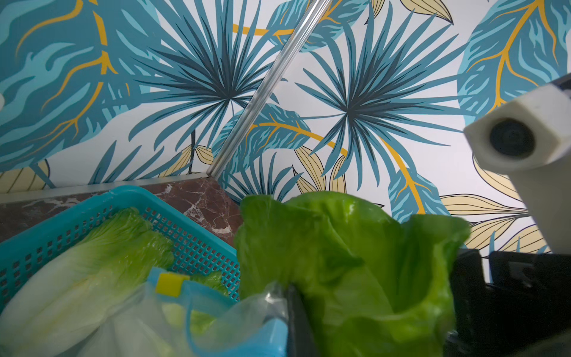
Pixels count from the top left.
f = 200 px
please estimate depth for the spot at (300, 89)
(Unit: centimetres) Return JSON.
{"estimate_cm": 63.7}
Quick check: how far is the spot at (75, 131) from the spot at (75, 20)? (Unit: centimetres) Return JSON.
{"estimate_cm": 17.4}
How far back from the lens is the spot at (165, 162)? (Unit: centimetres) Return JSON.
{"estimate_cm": 57.0}
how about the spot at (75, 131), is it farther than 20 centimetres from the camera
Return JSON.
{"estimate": true}
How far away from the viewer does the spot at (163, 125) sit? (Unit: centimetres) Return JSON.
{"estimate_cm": 48.8}
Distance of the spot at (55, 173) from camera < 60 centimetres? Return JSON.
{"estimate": true}
